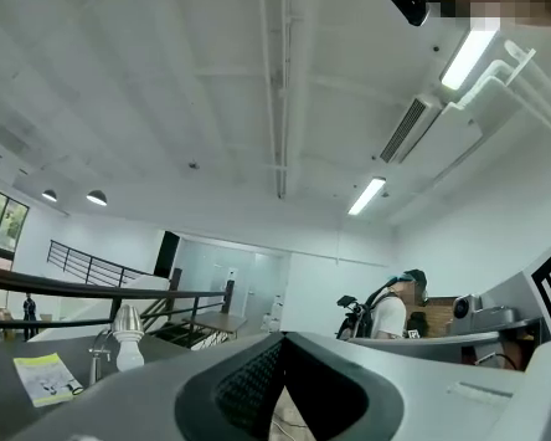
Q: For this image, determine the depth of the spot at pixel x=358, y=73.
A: approximately 168.9 centimeters
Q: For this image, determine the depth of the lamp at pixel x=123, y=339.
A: approximately 23.6 centimeters
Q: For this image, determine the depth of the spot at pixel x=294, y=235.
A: approximately 421.5 centimeters
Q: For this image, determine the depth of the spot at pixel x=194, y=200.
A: approximately 459.6 centimeters
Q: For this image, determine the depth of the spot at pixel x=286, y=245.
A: approximately 416.1 centimeters
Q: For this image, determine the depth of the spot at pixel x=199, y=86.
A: approximately 225.9 centimeters
